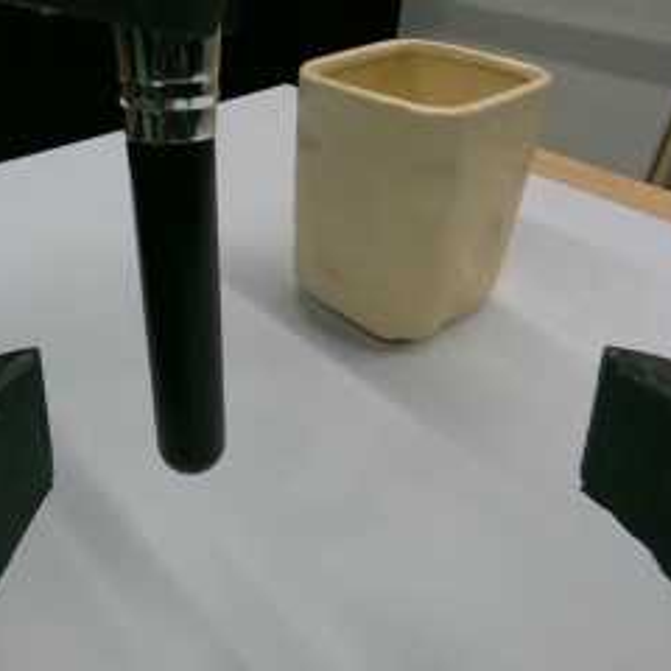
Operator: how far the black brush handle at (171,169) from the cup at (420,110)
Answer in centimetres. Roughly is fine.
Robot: Roughly 13 centimetres.
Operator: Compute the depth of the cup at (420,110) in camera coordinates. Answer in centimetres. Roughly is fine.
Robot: Roughly 21 centimetres.
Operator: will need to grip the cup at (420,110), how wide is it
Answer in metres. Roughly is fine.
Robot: Roughly 0.09 metres.
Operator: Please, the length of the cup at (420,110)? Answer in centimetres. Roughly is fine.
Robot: Roughly 14 centimetres.
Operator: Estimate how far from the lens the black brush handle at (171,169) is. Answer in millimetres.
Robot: Roughly 107 millimetres.
